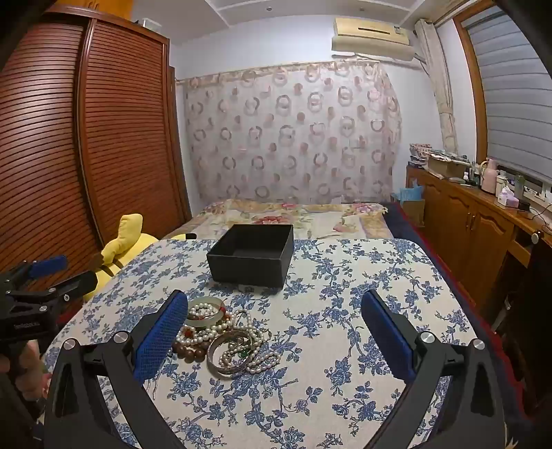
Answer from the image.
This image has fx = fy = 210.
distance camera to the spot at (335, 122):
73.9 inches
the spot at (266, 90) vs the spot at (291, 406) nearer:
the spot at (291, 406)
measured depth of the spot at (109, 141):
28.9 inches
the spot at (296, 121) vs the spot at (135, 290) nearer:
the spot at (135, 290)
the spot at (311, 245) depth:
17.9 inches
the spot at (109, 141) distance from the spot at (335, 122):
76.2 inches
line length the spot at (311, 245) to the spot at (296, 121):
74.0 inches
